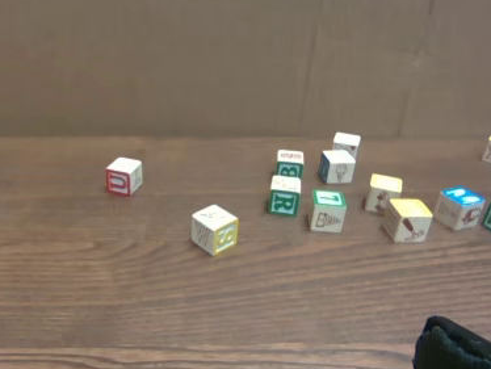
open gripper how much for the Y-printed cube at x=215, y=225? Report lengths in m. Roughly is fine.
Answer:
Around 0.05 m, I'd say.
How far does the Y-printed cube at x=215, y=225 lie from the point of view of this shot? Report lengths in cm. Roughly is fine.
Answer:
The Y-printed cube at x=215, y=225 sits about 38 cm away.
